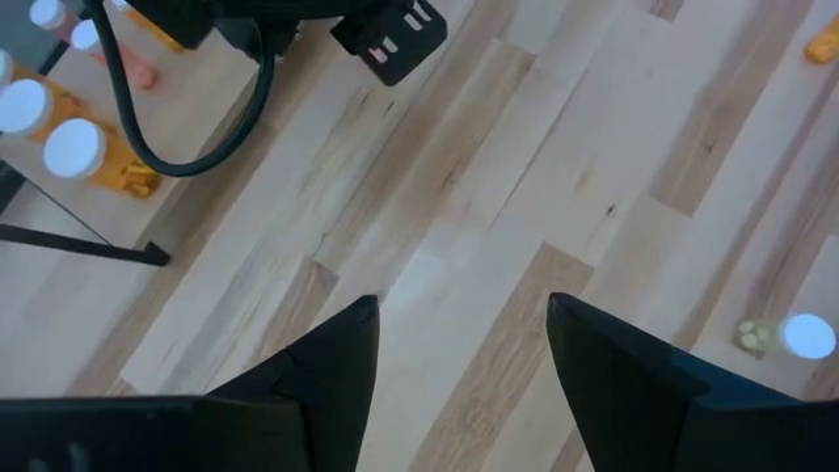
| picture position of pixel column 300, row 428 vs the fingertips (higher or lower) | lower |
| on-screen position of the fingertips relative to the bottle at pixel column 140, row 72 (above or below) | below |
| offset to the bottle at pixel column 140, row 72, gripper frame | 26.5 cm left, 6.8 cm up and 30.7 cm forward |
